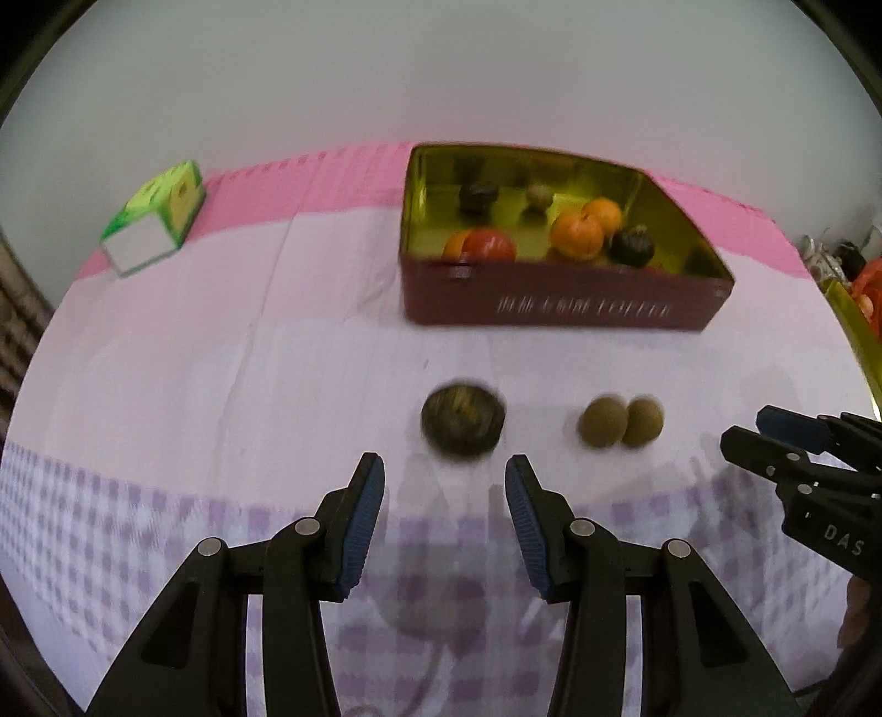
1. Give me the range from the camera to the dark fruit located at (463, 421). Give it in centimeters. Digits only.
14.2
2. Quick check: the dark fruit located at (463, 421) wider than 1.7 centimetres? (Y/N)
Y
